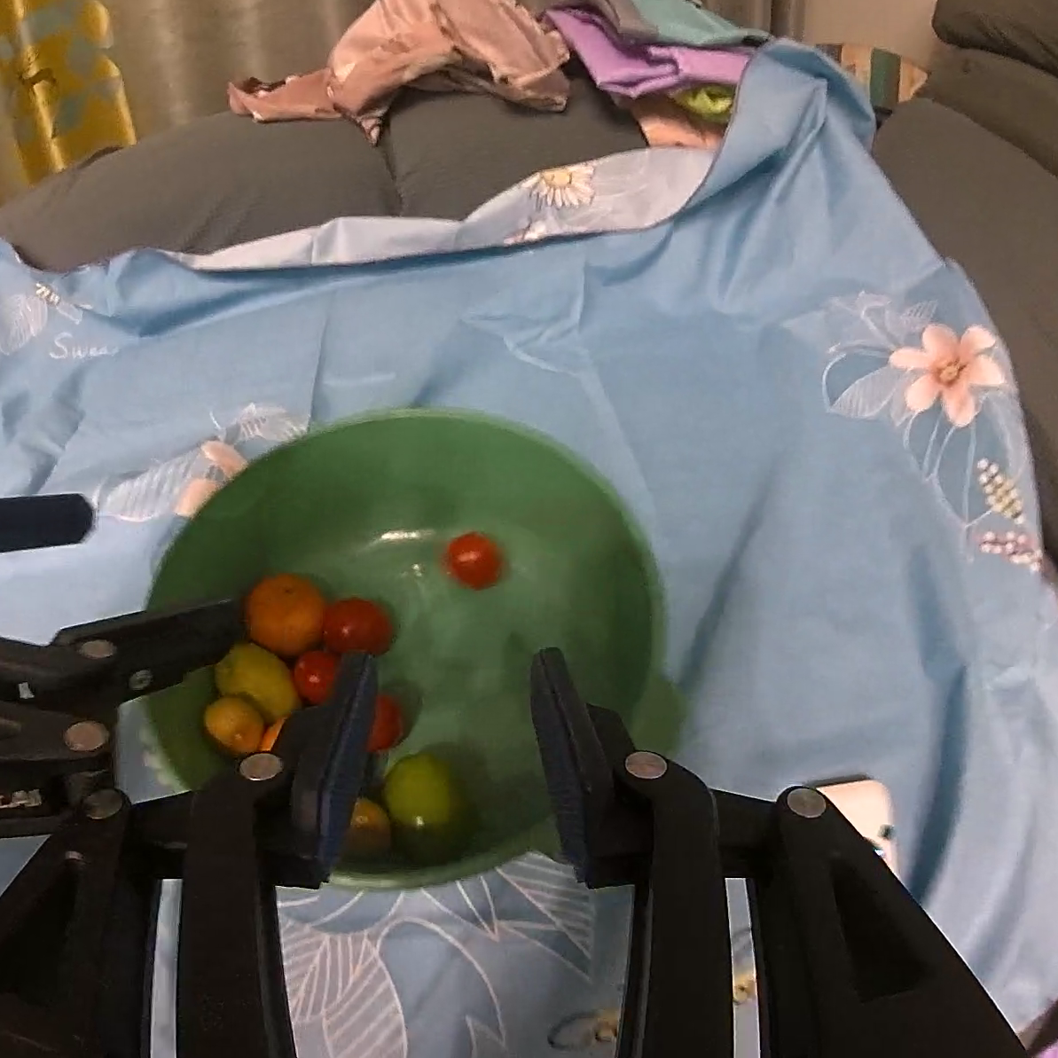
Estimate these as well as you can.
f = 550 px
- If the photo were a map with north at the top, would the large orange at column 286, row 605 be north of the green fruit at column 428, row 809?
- Yes
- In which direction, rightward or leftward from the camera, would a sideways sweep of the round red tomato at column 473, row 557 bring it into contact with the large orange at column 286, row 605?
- Leftward
